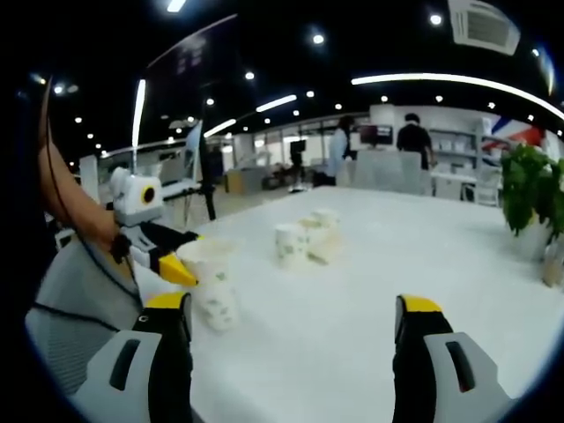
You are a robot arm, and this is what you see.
| lens-to-pixel (x=368, y=116) distance (cm) | 453.4 |
| further back: pixel (x=361, y=129) or pixel (x=404, y=233) | pixel (x=361, y=129) |
| depth of pixel (x=313, y=130) (cm) | 523.4 |
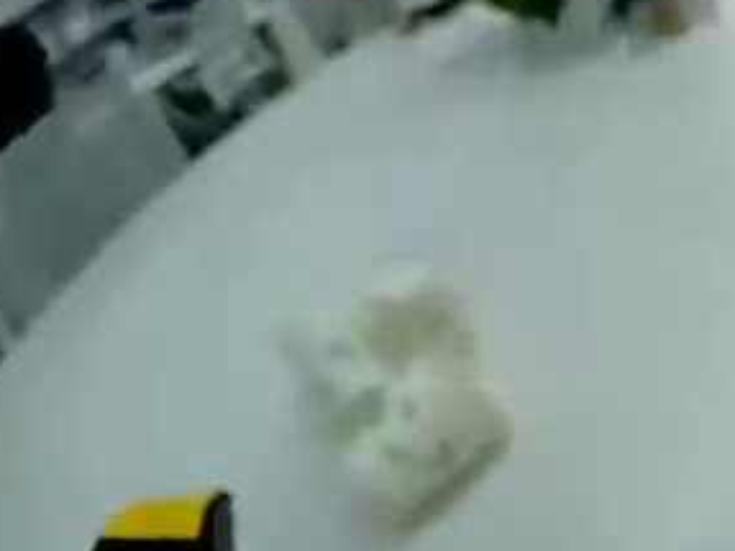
| lens-to-pixel (x=372, y=254) distance (cm) | 52.7 |
| further back: pixel (x=247, y=380) or pixel (x=275, y=229) | pixel (x=275, y=229) |
| depth of pixel (x=567, y=70) (cm) | 68.0 |
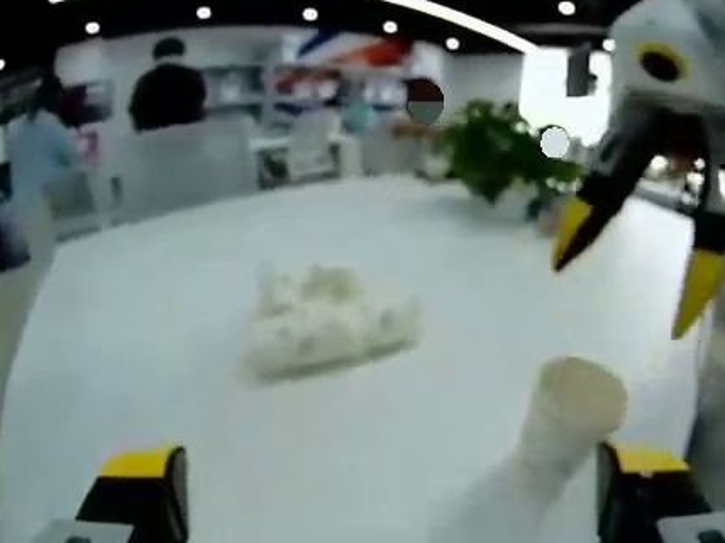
| lens-to-pixel (x=332, y=87) distance (cm) | 517.0 |
| further back: pixel (x=509, y=164) or pixel (x=314, y=83) | pixel (x=314, y=83) |
| depth of pixel (x=236, y=285) (cm) | 54.6 |
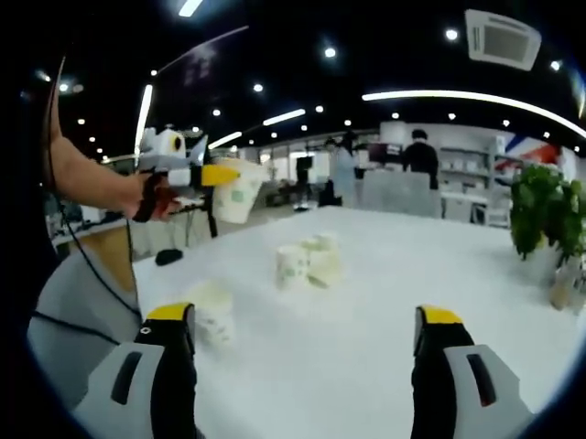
| lens-to-pixel (x=396, y=157) distance (cm) | 278.6 |
| further back: pixel (x=368, y=137) or pixel (x=450, y=144) | pixel (x=368, y=137) |
| depth of pixel (x=198, y=317) (cm) | 19.4 |
